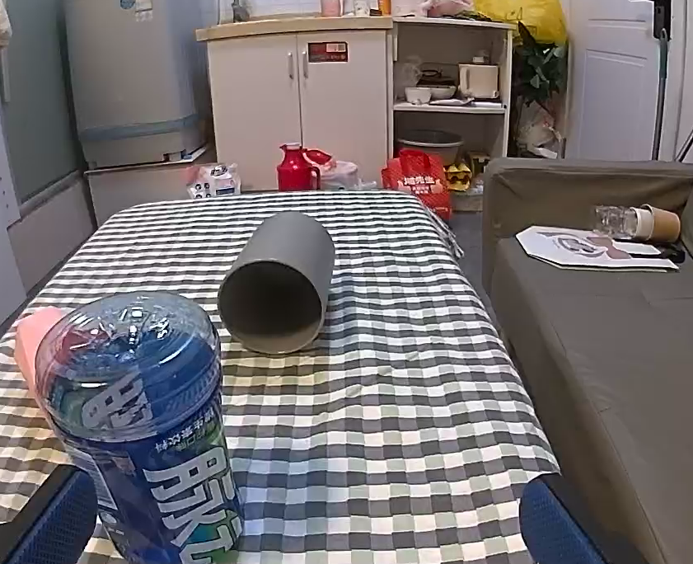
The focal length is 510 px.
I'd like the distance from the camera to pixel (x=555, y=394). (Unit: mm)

700 millimeters

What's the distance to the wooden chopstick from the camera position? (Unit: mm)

I'd need a view that shows the wooden chopstick, and this one doesn't.

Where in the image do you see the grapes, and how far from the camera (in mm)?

I can't see the grapes here.

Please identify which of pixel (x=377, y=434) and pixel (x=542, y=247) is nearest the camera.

pixel (x=377, y=434)

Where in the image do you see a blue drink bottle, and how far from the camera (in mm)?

(x=146, y=430), 150 millimeters

